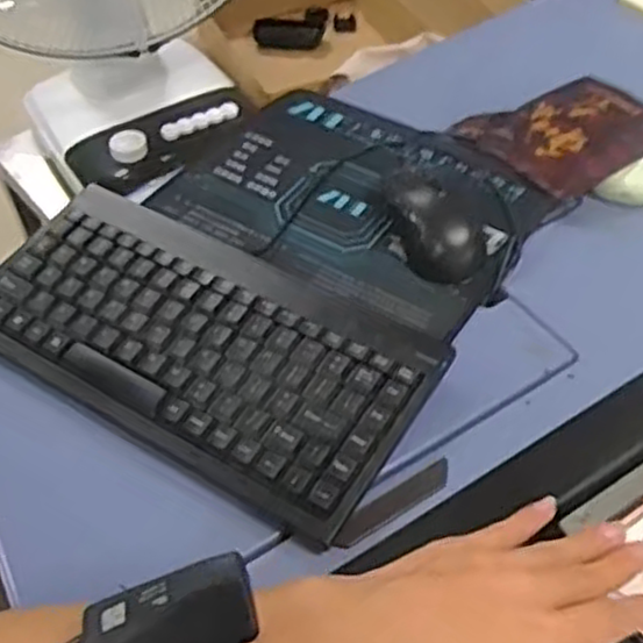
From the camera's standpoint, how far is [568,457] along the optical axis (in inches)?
18.98

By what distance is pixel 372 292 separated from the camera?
56.2 centimetres

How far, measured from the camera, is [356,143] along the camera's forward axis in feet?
2.189

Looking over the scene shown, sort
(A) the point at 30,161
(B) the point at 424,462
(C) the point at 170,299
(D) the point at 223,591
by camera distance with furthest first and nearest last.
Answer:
(A) the point at 30,161, (C) the point at 170,299, (B) the point at 424,462, (D) the point at 223,591

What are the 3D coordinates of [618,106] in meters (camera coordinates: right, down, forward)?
(0.245, -0.178, 0.700)

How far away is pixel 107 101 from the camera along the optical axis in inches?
42.97

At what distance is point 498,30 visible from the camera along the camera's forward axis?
2.564 feet

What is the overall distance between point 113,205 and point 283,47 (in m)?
0.797

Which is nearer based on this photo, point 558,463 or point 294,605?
point 294,605

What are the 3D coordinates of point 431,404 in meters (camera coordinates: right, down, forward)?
(0.066, 0.049, 0.499)

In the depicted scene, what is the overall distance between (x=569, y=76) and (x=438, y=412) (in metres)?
0.396

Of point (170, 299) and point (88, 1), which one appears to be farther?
point (88, 1)

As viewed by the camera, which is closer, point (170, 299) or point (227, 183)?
point (170, 299)

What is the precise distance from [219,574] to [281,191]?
368mm

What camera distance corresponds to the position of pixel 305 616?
352 mm

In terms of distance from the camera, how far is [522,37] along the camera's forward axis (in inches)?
30.43

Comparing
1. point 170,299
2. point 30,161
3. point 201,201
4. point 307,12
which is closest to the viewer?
point 170,299

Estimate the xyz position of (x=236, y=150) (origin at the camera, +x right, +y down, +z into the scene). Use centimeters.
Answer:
(-6.8, -13.6, 65.9)

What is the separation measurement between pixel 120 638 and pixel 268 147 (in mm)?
436

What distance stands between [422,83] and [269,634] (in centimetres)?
53.8

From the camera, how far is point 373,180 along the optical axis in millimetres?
640

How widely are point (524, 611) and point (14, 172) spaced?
937mm

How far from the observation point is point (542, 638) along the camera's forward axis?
366mm
